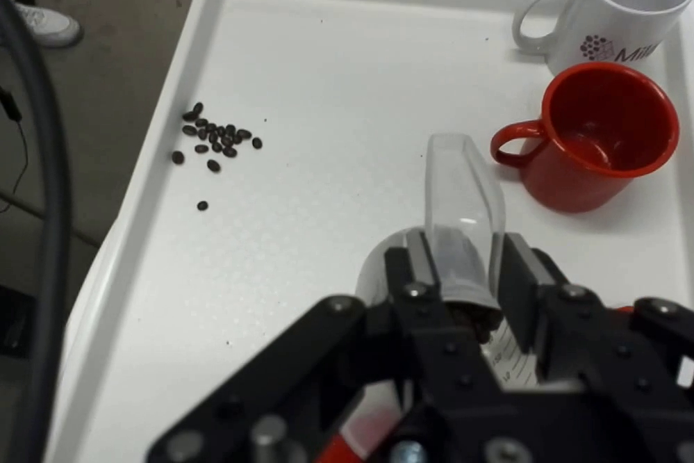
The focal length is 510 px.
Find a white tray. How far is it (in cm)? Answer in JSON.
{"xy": [365, 57], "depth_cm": 46.6}
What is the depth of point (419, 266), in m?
0.145
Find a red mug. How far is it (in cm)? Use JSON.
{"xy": [603, 133], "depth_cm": 40.9}
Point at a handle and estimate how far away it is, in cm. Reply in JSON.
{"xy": [525, 130], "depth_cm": 36.2}
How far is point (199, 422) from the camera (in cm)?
8.7
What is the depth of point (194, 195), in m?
0.422
